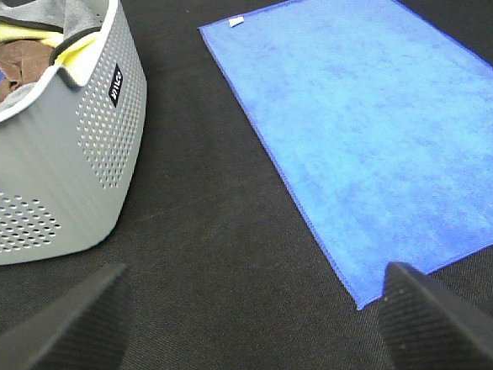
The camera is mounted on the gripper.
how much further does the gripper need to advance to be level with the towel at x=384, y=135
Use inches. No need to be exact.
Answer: 16 in.
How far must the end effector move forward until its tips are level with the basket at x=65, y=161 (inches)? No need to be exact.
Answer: 10 in.
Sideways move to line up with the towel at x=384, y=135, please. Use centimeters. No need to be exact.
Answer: Right by 16 cm.
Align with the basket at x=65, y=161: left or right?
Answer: Left.
